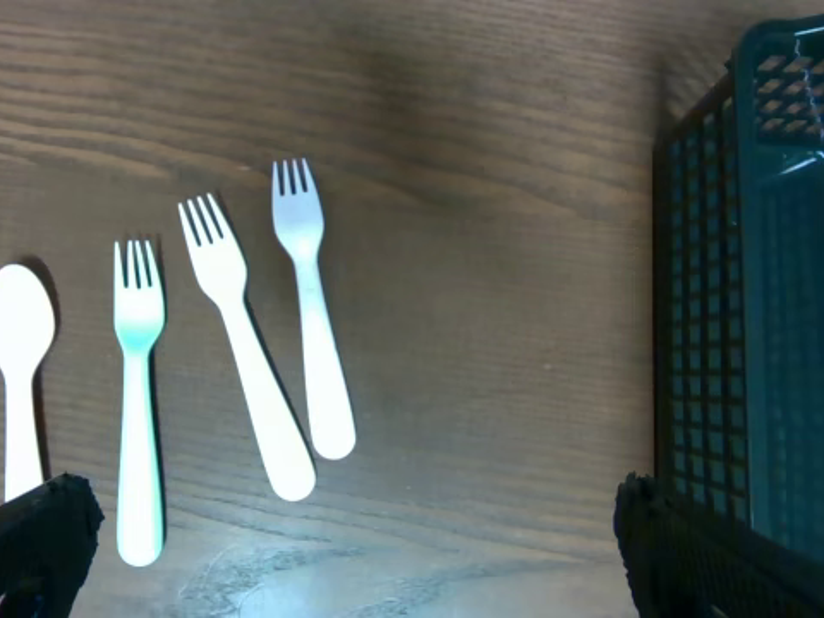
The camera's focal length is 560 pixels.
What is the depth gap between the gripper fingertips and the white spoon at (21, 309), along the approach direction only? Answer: 18.3cm.
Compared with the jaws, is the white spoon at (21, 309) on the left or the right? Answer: Left.
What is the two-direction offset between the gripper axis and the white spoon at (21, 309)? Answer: Left: 16.9cm, down: 5.2cm.
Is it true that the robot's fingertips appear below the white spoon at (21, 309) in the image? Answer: Yes.
